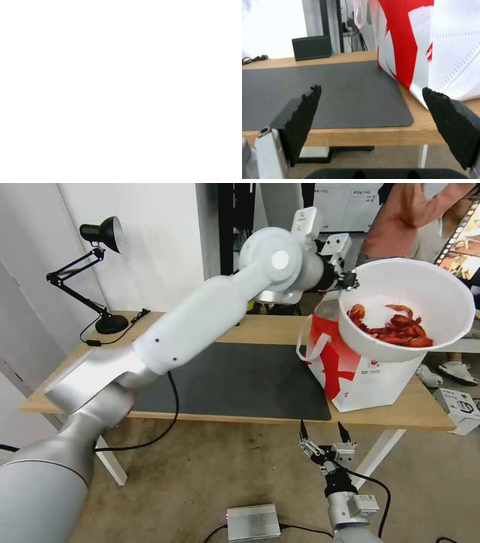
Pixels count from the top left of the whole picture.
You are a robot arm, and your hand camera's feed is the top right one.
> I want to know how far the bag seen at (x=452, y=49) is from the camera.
Around 8 in
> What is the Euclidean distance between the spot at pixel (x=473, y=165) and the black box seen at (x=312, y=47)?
Around 30 in
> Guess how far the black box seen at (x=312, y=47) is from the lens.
Around 28 in
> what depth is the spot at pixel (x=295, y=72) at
Around 19 in
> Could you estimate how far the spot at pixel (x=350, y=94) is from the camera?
Around 11 in
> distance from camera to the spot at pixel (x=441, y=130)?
Around 4 in
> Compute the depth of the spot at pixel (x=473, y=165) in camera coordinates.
Around 3 in
